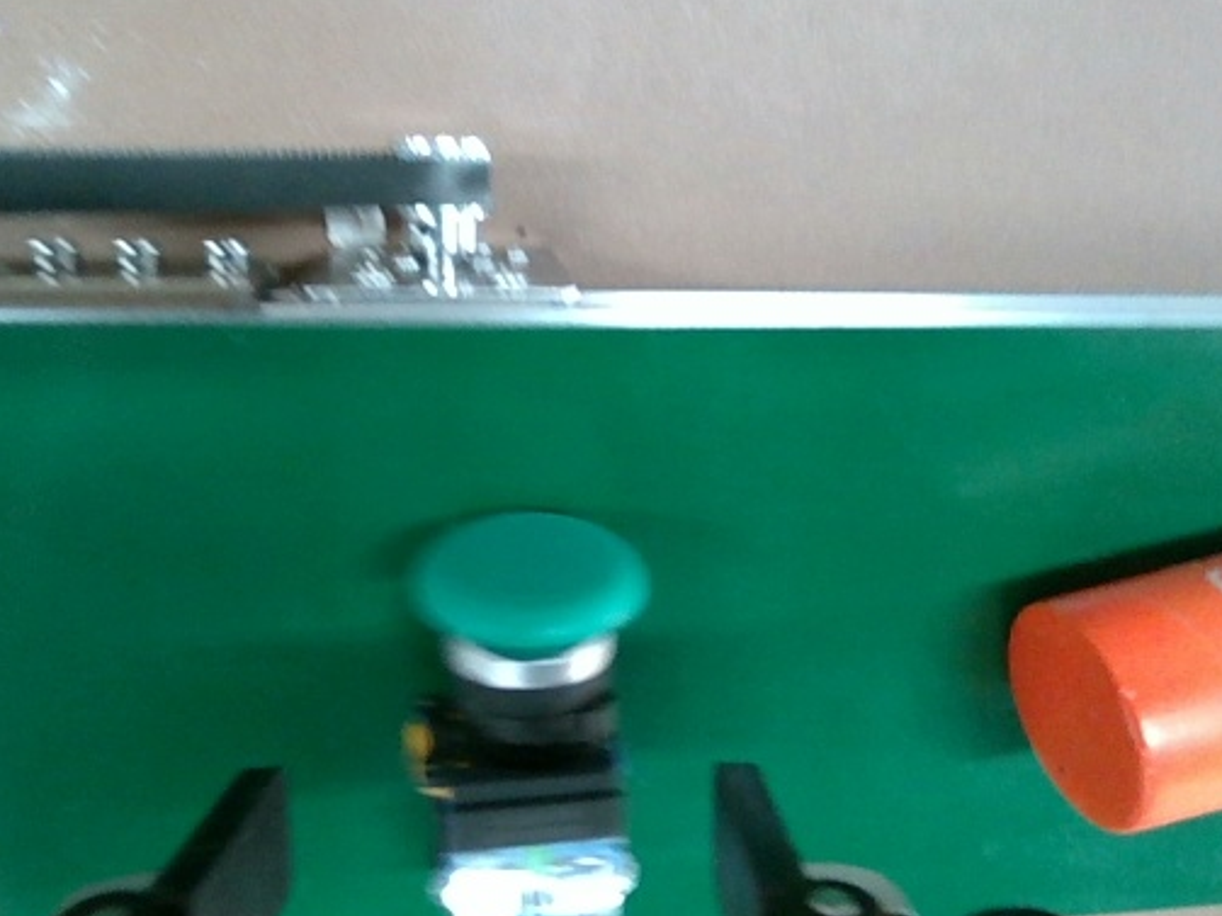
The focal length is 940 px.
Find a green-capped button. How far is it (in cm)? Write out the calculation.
Location: (528, 584)
Edges: (411, 585), (649, 585)
Apparent size = 649 − 411 = 238 px
Physical size ≈ 4.4 cm
Distance from the camera = focal length × physical size / apparent size = 940 × 4.4 / 238 = 17.4 cm
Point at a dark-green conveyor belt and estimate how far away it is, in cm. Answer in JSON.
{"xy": [139, 538], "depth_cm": 17.0}
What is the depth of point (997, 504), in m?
0.188
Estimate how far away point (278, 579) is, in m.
0.176
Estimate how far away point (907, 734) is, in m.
0.204
